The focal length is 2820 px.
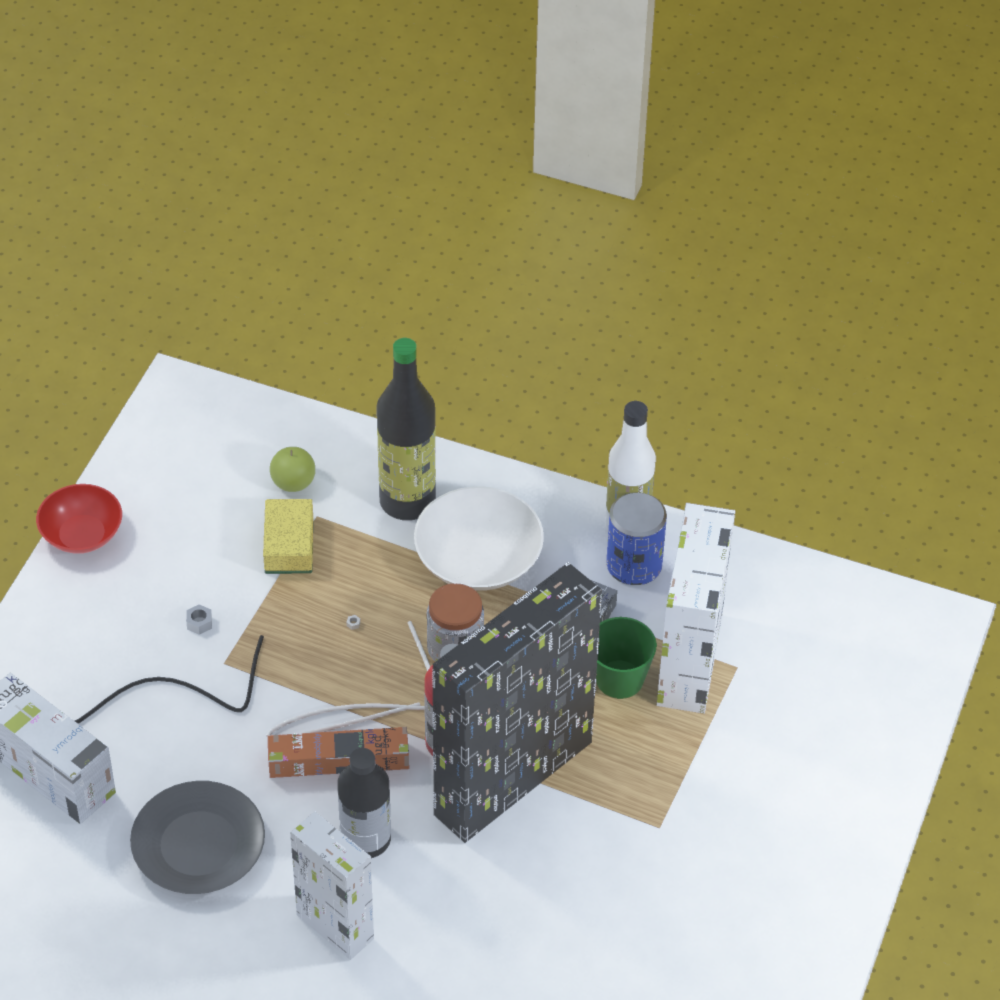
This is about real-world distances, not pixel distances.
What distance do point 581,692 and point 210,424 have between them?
2.451ft

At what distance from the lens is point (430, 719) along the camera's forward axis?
3.46 m

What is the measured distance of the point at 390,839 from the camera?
3.44 meters

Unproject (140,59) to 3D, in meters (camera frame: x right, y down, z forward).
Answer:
(-0.670, -0.821, 5.254)

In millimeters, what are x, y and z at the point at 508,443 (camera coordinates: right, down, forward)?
(14, -93, 4661)

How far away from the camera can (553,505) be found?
3.78m

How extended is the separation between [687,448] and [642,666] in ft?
3.89

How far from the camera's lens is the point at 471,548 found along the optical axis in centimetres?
372.6

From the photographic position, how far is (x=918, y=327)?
4842 millimetres

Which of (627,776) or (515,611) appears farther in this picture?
(627,776)

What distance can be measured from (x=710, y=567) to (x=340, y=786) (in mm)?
525

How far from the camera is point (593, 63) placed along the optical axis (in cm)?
482.2

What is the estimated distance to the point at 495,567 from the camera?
370.6 centimetres

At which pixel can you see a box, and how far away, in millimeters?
[53, 751], 3397 millimeters

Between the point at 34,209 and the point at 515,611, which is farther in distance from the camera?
the point at 34,209

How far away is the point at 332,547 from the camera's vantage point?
3.73 meters

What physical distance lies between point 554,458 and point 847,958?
1.47 meters

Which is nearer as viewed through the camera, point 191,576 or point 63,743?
point 63,743
